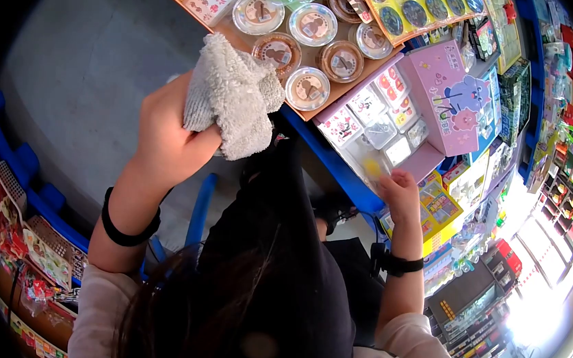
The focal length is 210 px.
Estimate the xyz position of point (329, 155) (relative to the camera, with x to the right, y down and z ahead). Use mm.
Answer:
(83, -45, 397)

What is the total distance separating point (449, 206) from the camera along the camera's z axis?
1.386 ft

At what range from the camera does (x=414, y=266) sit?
1.005ft

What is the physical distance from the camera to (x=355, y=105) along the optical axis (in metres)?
0.302

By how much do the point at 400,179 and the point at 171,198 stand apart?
0.600 metres

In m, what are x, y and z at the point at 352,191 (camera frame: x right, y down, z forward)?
(0.149, 0.029, 0.464)

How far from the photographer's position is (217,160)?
52.3 centimetres

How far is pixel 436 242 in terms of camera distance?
444mm

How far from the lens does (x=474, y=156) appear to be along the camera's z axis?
0.416 metres

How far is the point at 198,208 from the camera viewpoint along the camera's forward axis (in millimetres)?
468

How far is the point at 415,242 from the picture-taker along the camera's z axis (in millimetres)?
313

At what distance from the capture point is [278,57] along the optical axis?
0.228 meters

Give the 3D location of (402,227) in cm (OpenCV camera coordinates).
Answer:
(20.8, 8.6, 33.1)

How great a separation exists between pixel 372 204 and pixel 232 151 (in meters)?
0.433
